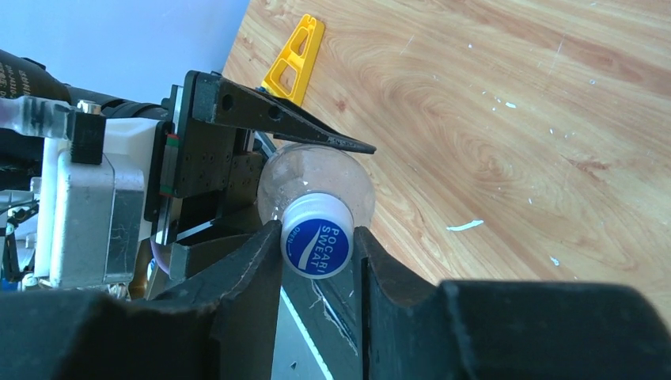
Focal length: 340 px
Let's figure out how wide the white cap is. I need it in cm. Probably around 2.7cm.
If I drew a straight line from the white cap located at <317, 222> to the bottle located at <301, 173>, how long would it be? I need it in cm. About 5.4cm.
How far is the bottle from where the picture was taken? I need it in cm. I'd estimate 17.7cm.
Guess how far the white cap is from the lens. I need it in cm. The depth is 12.8cm.
